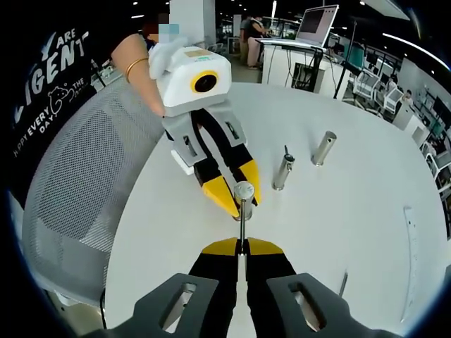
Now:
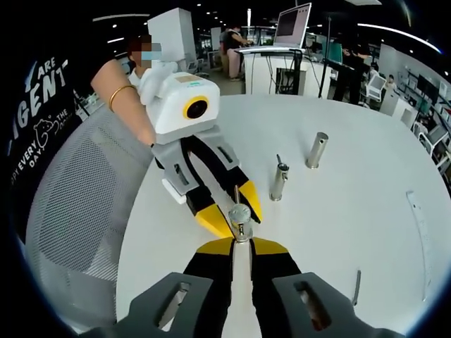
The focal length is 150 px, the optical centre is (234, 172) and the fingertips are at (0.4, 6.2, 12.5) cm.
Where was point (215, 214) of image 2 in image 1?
[220, 186]
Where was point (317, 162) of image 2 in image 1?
[322, 160]
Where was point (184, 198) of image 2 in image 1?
[192, 169]
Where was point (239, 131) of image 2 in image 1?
[251, 118]
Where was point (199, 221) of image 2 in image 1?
[205, 192]
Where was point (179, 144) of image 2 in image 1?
[189, 116]
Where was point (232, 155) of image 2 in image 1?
[239, 132]
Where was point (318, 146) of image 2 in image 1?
[325, 144]
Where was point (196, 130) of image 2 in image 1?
[206, 104]
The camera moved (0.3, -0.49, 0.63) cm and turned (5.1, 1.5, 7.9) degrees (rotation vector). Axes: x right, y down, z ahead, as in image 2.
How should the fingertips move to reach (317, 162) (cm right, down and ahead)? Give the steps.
Same point in image 1: (322, 160)
Lens distortion: too large to triangulate
Depth by eye ≈ 22.0 cm
Right of the camera ≈ 13.7 cm
Down from the camera ≈ -1.7 cm
From the fingertips = (right, down, depth) − fingertips = (13.7, -1.7, 22.0) − (0.4, 6.2, 12.5) = (13.3, -7.9, 9.5) cm
Between the fingers? no
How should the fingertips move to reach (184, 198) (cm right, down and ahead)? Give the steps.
Same point in image 1: (192, 169)
Lens distortion: small
With the camera's turn undone = (192, 169) rotated by (-5.1, -1.5, -7.9) degrees = (188, 189)
Shift in y = 189 − 198 = -9 px, too small to triangulate
Depth by eye ≈ 13.8 cm
Right of the camera ≈ -4.8 cm
Down from the camera ≈ 2.5 cm
From the fingertips = (right, down, depth) − fingertips = (-4.8, 2.5, 13.8) − (0.4, 6.2, 12.5) = (-5.2, -3.7, 1.3) cm
Between the fingers? no
